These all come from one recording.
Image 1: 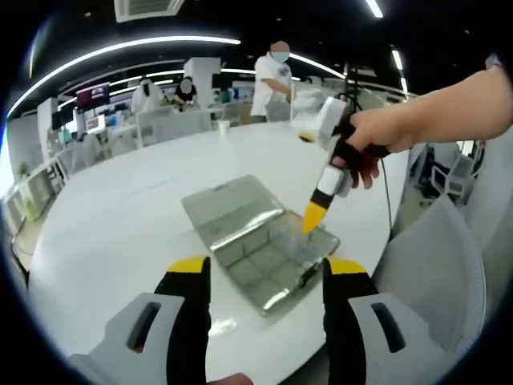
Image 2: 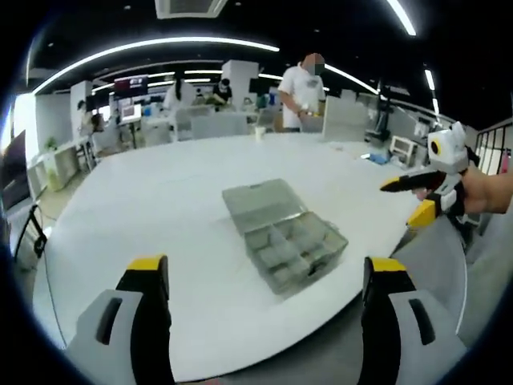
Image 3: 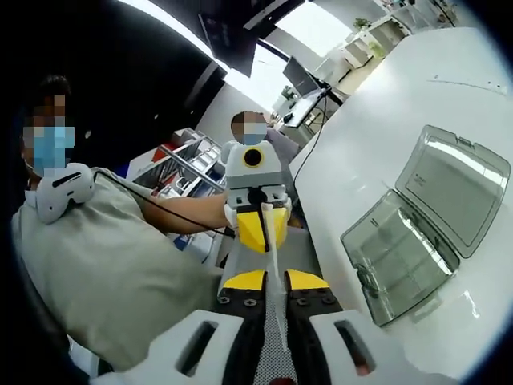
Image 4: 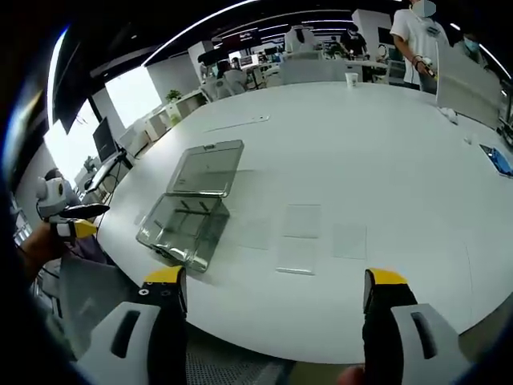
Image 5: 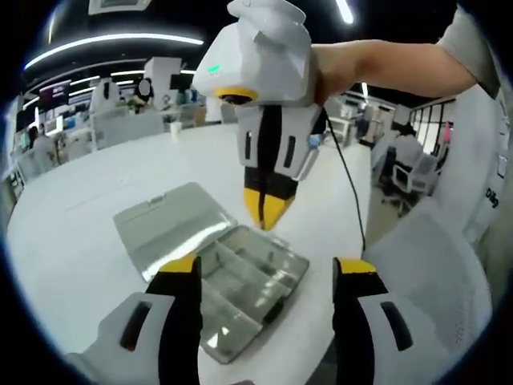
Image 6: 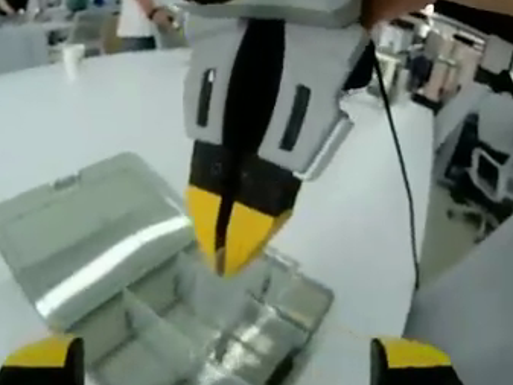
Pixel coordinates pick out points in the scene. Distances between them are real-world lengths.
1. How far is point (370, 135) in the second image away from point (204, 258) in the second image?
approximately 2.00 metres
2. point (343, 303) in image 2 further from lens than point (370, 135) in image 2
no
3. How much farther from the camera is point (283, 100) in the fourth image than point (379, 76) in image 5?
0.56 metres
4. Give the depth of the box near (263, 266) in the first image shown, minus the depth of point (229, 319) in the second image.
0.07 metres
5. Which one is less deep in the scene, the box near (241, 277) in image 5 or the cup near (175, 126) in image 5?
the box
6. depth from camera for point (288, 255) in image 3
approximately 0.35 metres
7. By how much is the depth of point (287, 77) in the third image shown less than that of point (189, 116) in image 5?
1.59 metres
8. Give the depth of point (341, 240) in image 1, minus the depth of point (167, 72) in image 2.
-3.36 metres
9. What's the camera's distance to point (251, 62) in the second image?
approximately 4.05 metres
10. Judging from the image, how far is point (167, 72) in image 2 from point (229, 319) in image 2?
approximately 5.79 metres
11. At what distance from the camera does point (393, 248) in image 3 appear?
approximately 0.20 metres
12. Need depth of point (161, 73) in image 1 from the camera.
approximately 3.76 metres
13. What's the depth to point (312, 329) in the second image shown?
approximately 0.18 metres
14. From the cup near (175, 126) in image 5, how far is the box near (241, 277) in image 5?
approximately 0.90 metres
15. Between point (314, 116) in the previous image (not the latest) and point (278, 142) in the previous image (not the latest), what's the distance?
approximately 0.05 metres
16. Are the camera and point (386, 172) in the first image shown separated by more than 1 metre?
no
